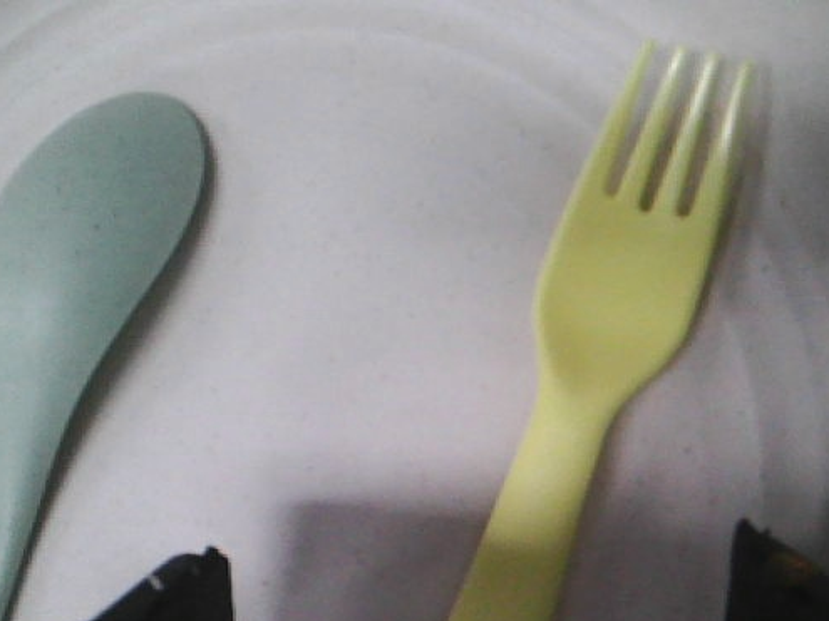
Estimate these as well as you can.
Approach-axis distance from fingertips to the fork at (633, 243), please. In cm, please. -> 3.6 centimeters
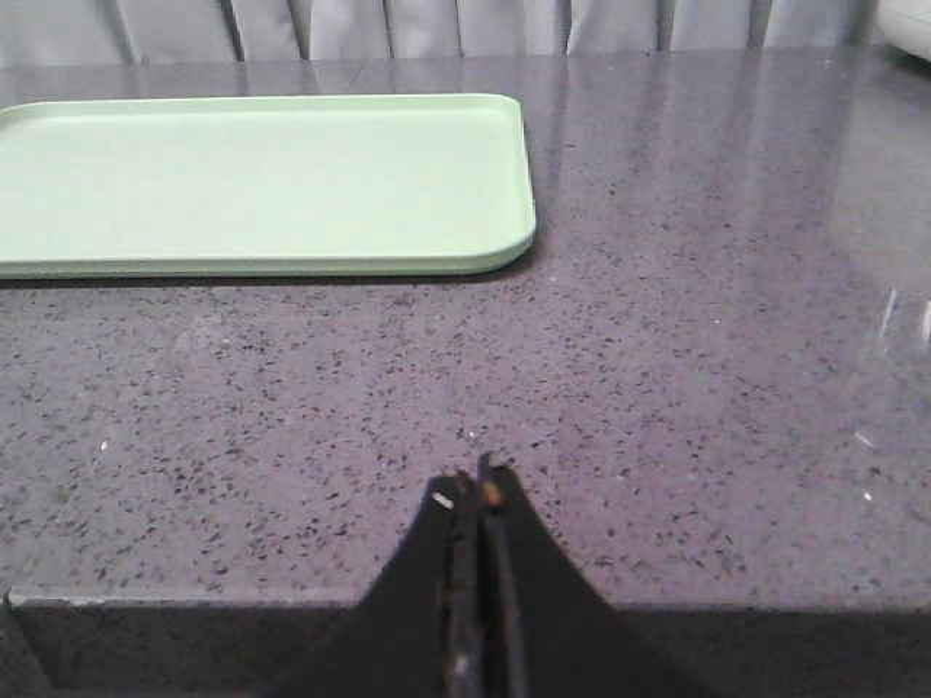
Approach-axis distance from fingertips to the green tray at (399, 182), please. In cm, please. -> 31.0 centimeters
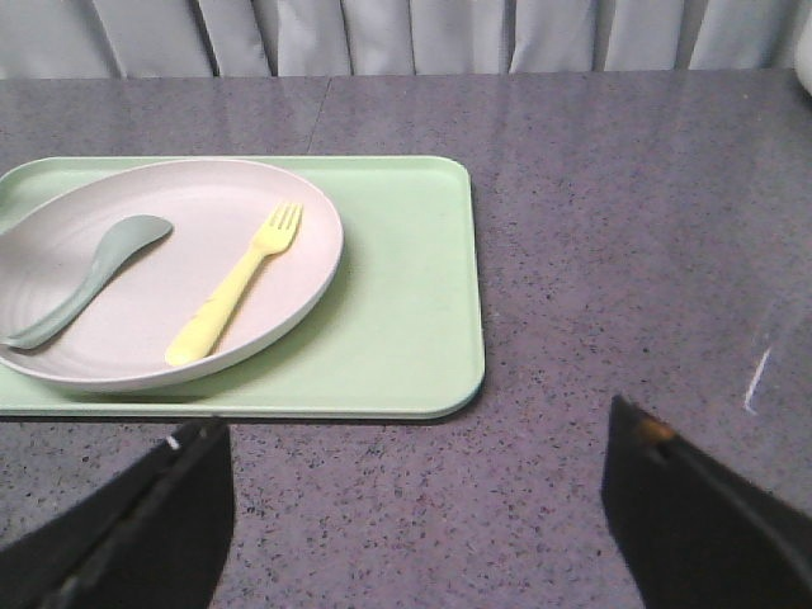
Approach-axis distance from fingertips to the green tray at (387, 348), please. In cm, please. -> 22.8 centimeters
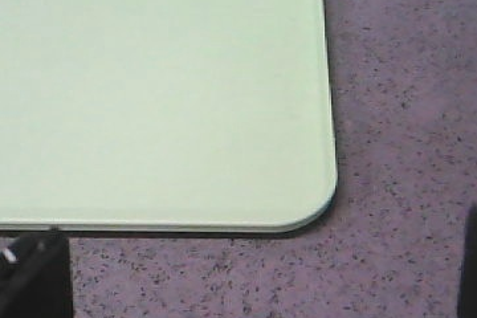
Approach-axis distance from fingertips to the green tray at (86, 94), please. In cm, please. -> 28.1 centimeters
